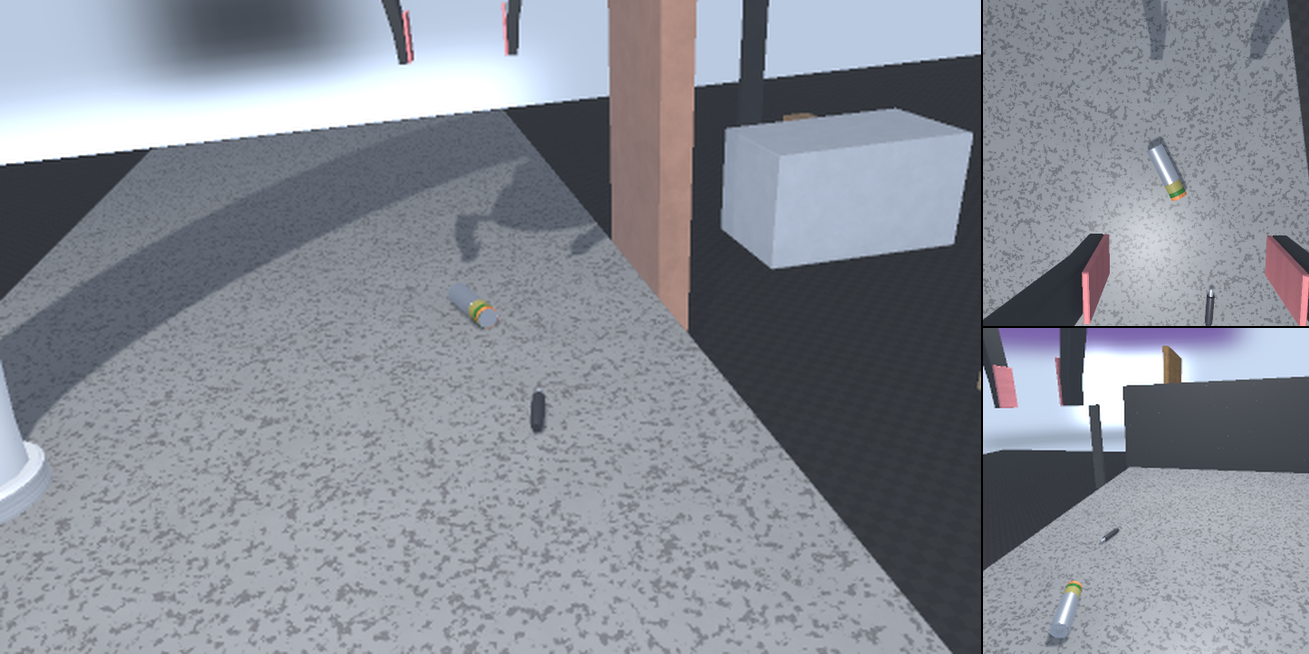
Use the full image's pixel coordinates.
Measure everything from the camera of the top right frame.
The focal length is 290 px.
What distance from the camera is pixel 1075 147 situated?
381mm

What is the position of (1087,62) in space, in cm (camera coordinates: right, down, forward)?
(-7.2, -12.4, 36.9)

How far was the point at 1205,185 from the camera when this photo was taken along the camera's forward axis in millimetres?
373

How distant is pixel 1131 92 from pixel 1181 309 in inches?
11.53

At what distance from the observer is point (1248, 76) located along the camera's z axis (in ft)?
1.17

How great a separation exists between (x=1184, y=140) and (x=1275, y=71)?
0.14 metres

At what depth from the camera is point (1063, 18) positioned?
0.36 metres

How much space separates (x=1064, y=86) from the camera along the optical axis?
374 mm

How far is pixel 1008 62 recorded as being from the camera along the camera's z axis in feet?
1.23

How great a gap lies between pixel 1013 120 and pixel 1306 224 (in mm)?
399

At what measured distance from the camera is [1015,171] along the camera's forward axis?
0.39 m

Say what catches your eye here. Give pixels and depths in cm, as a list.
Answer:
- battery (1167, 172): 35.4 cm
- plug (1209, 308): 37.9 cm

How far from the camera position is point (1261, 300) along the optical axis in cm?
38.4

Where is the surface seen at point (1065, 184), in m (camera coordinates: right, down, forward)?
(-0.103, 0.028, 0.387)
